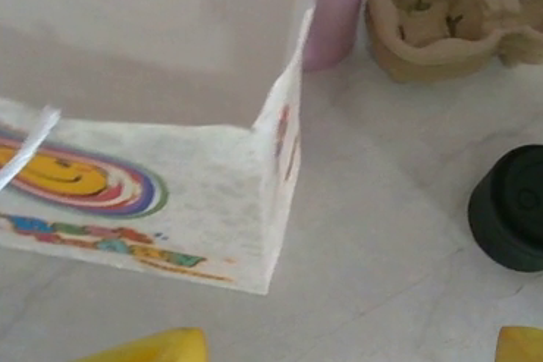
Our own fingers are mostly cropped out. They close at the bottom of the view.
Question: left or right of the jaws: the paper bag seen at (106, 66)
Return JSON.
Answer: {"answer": "left"}

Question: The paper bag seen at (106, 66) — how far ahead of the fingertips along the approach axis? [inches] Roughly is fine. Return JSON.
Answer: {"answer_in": 13}

